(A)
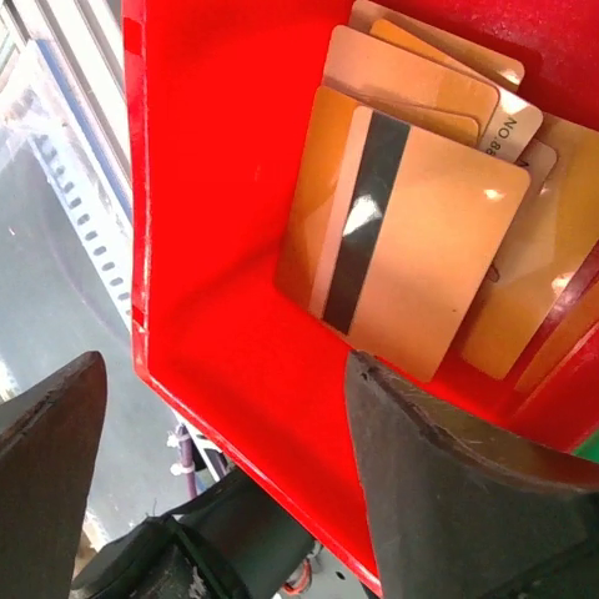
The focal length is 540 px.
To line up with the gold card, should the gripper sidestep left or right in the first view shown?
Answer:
right
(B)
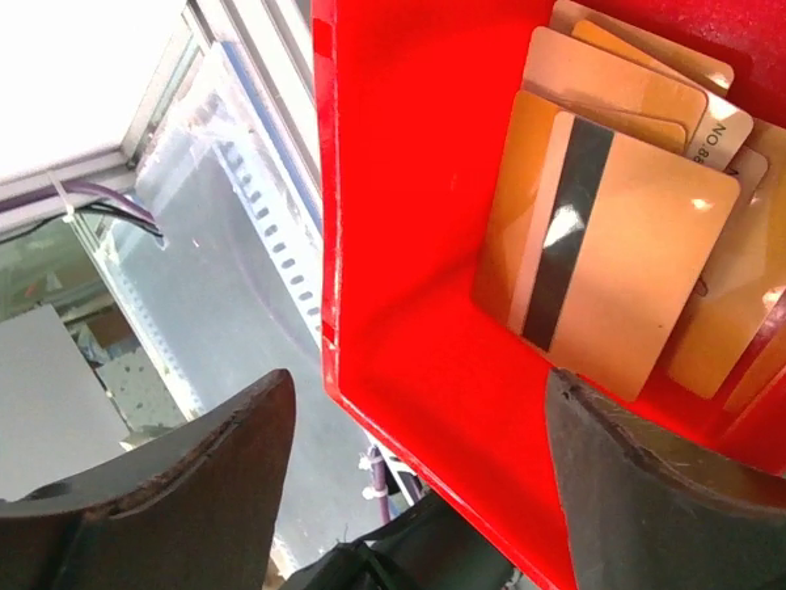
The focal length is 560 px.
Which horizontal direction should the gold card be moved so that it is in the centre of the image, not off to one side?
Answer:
left
